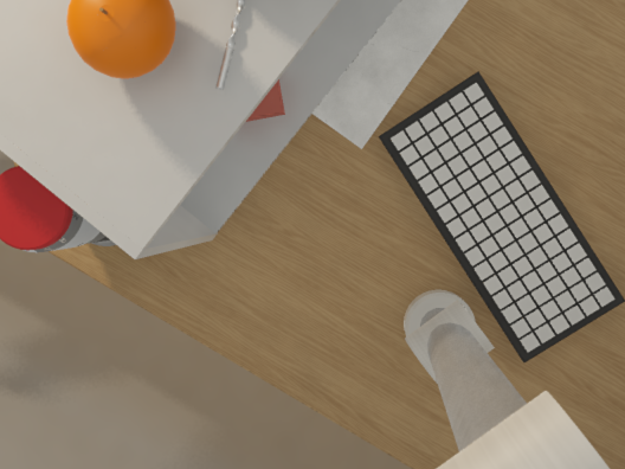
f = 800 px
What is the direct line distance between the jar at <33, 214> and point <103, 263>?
0.255 metres
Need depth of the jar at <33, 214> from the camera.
0.679 metres
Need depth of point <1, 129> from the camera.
0.617 metres
